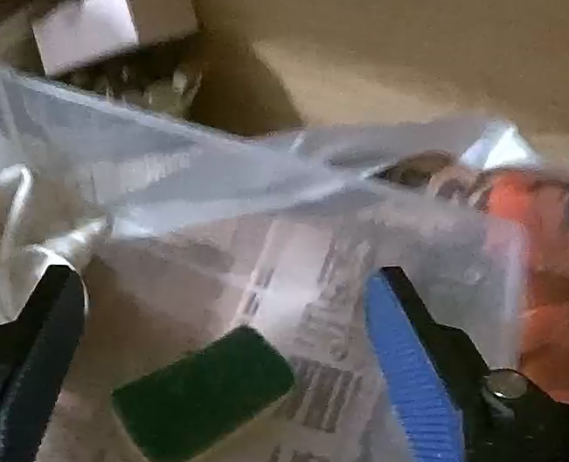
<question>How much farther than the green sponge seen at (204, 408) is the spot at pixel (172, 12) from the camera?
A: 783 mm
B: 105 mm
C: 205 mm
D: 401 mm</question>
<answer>B: 105 mm</answer>
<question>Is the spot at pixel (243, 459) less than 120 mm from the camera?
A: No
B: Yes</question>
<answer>A: No</answer>
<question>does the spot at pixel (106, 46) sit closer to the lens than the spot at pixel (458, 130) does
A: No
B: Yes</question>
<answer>B: Yes</answer>
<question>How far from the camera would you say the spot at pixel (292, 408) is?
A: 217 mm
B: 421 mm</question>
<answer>A: 217 mm</answer>
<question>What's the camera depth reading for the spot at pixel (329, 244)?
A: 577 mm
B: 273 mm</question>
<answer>B: 273 mm</answer>
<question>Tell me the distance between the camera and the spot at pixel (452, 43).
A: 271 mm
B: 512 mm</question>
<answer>A: 271 mm</answer>
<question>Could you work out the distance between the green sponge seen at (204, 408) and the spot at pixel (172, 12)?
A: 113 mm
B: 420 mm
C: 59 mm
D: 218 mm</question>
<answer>D: 218 mm</answer>
